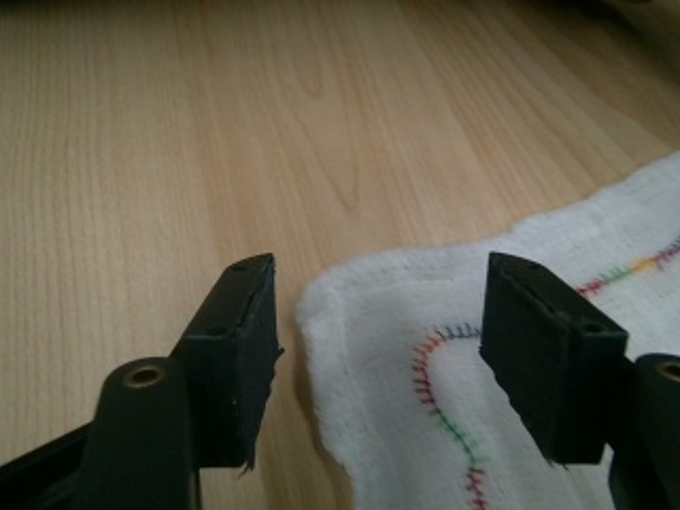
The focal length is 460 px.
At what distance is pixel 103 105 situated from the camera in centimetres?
15.1

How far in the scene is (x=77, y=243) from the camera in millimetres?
129

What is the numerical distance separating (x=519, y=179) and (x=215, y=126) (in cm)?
10.4

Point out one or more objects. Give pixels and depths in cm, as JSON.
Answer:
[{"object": "cloth", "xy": [659, 313], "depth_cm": 14.0}]

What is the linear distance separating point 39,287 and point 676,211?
7.95 inches

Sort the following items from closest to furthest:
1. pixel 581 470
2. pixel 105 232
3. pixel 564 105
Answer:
pixel 581 470 → pixel 105 232 → pixel 564 105

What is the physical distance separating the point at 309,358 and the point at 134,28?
0.14 metres

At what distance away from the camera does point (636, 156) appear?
0.555 feet

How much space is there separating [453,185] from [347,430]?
85mm

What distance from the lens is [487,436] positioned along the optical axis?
118 mm

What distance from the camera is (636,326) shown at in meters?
0.14

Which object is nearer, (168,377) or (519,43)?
(168,377)

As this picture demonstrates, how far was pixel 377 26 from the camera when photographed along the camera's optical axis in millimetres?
185

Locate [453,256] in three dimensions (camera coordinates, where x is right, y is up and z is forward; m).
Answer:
(0.035, 0.000, 0.141)

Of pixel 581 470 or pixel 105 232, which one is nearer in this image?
pixel 581 470

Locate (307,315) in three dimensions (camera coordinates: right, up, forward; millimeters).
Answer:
(-9, -17, 127)

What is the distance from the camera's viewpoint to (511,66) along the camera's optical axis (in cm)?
18.3

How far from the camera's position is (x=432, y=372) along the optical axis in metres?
0.12
